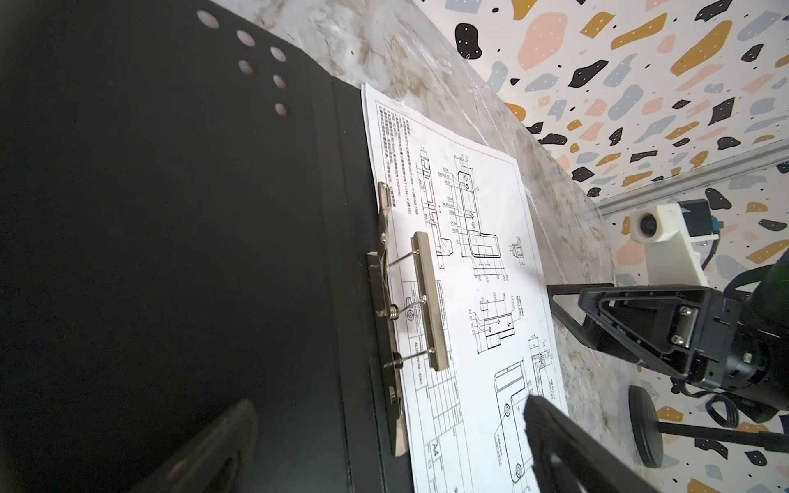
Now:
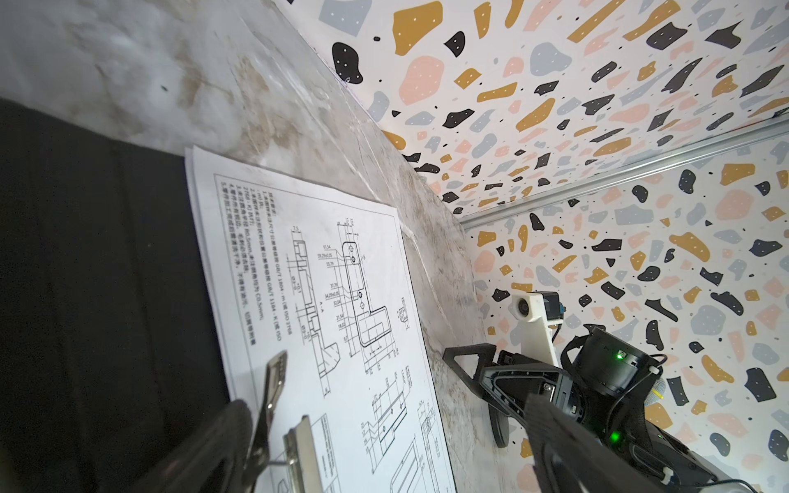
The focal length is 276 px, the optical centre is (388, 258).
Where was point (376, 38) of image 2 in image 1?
[495, 10]
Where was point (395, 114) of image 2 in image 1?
[513, 82]
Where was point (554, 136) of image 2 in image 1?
[738, 72]
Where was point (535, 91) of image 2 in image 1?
[697, 18]
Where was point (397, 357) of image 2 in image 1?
[507, 283]
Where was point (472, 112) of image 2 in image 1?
[606, 63]
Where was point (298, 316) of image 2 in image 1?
[422, 206]
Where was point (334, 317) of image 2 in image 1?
[449, 221]
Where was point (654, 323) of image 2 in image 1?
out of view
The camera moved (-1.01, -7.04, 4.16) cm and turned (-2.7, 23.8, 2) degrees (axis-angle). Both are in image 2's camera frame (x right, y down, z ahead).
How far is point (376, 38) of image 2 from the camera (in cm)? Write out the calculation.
Match in image 1: (495, 10)
Lens distortion: small, but non-square pixels can throw off triangulation
Depth: about 26.6 cm
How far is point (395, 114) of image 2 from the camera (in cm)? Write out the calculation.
Match in image 1: (513, 82)
Lens distortion: small, but non-square pixels can throw off triangulation
Depth: about 35.6 cm
